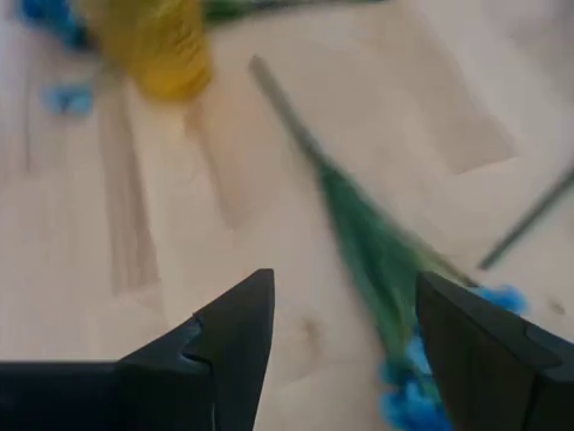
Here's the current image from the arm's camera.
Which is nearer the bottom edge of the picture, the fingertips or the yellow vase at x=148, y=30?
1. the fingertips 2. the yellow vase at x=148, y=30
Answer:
1. the fingertips
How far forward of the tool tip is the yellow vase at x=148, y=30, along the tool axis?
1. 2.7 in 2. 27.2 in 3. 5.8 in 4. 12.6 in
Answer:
3. 5.8 in
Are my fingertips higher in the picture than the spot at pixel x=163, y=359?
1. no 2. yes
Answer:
2. yes
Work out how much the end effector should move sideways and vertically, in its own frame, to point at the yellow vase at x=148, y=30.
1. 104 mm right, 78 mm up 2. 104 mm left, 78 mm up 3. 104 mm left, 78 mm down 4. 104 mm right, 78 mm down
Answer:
2. 104 mm left, 78 mm up
